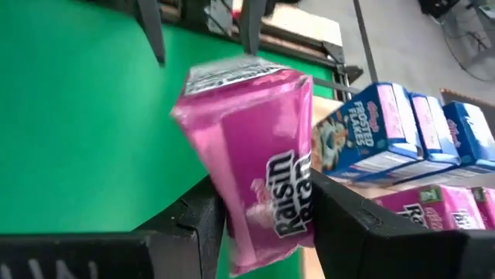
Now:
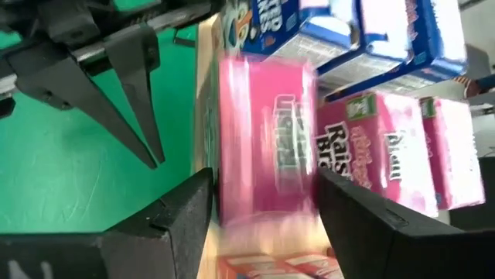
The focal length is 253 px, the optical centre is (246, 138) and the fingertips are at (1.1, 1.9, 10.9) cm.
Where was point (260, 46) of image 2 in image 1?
[356, 152]
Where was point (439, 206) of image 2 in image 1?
out of view
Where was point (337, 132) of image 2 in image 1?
[414, 210]
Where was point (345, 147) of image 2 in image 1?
[422, 221]
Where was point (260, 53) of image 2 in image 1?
[356, 156]
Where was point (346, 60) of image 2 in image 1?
[415, 163]
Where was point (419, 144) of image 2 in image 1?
[478, 221]
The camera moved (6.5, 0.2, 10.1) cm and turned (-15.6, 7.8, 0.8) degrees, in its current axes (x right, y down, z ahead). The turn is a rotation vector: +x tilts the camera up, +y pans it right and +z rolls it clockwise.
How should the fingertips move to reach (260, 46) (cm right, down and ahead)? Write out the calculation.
Same point in image 1: (356, 152)
Lens distortion: small
Corrected for the turn = (356, 152) rotated by (15.6, -7.8, -0.8) degrees = (319, 82)
Shift in x = 319 - 260 = 59 px
Pixels from centre = 319 - 246 = 73 px
Depth = (focal length × move right - pixels from centre × move ahead) / shift = (253 × 6.5 - 73 × 10.1) / 59 = (1644.5 - 737.3) / 59 = 907.2 / 59 = 15.4 cm
Right of the camera = (x - centre x) × depth / focal length = (260 - 246) × 15.4 / 253 = 0.9 cm
Down from the camera = (y - centre y) × depth / focal length = (46 - 138) × 15.4 / 253 = -5.6 cm
From the fingertips = (right, down, depth) - fingertips = (0.9, -5.6, 15.4) - (1.1, 1.9, 10.9) = (-0.2, -7.5, 4.5) cm
Between the fingers? no
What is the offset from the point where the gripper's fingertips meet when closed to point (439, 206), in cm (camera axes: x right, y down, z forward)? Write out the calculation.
Same point in image 1: out of view, so can't triangulate
Depth by eye ≈ 15.2 cm
Right of the camera ≈ 11.8 cm
Down from the camera ≈ 4.2 cm
From the fingertips = (right, down, depth) - fingertips = (11.8, 4.2, 15.2) - (1.1, 1.9, 10.9) = (10.7, 2.3, 4.3) cm
Between the fingers? no
